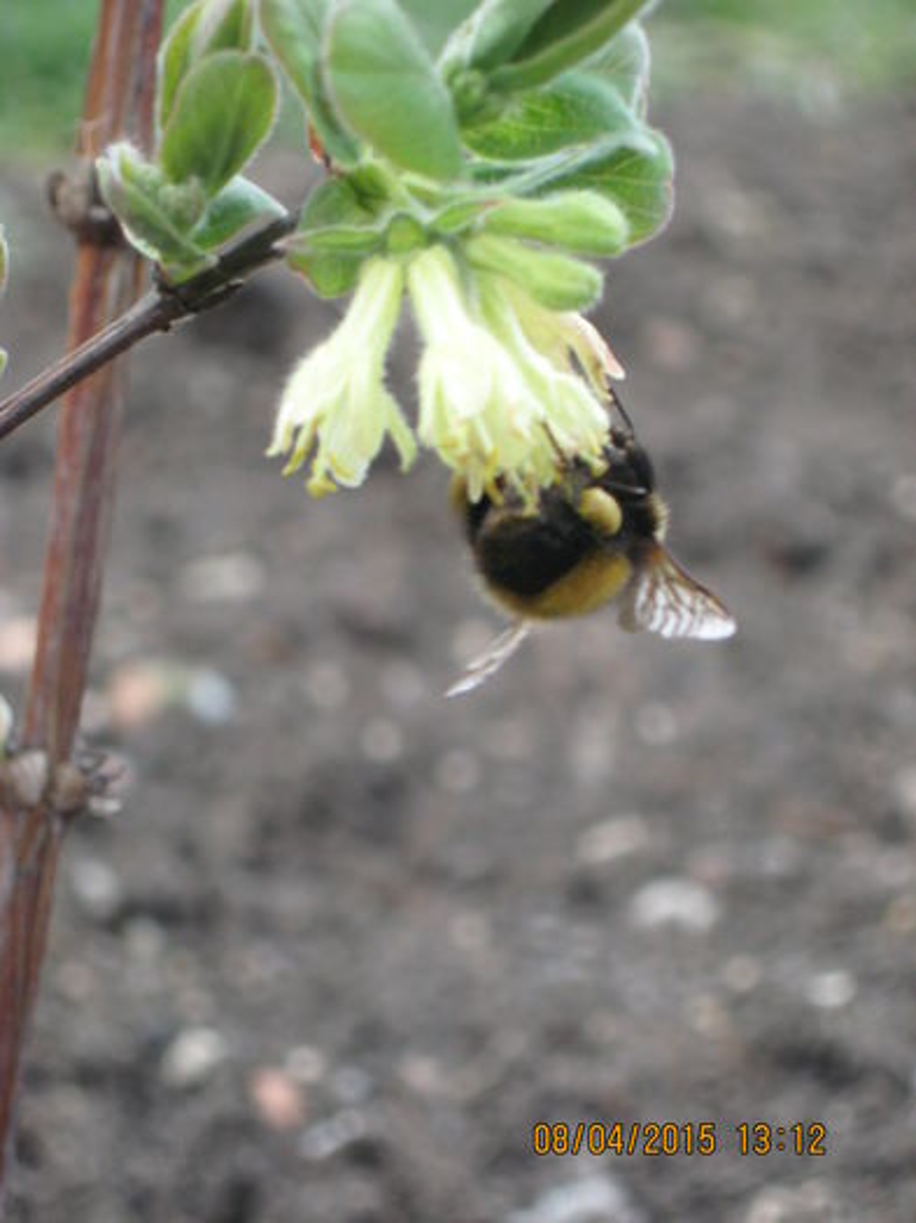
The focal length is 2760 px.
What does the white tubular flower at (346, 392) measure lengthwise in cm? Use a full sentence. A ruler laid along the white tubular flower at (346, 392) would read about 1.7 centimeters.
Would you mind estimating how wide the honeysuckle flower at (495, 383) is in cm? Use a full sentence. The honeysuckle flower at (495, 383) measures 1.2 centimeters across.
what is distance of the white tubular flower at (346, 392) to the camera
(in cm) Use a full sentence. The white tubular flower at (346, 392) is at a depth of 18.7 centimeters.
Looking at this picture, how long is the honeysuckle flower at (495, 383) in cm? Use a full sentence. The maximum extent of the honeysuckle flower at (495, 383) is roughly 1.8 centimeters.
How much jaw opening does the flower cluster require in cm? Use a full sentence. The physical width of the flower cluster comes out to 2.2 centimeters.
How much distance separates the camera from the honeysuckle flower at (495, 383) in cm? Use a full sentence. In this image, the depth of the honeysuckle flower at (495, 383) is roughly 18.5 centimeters.
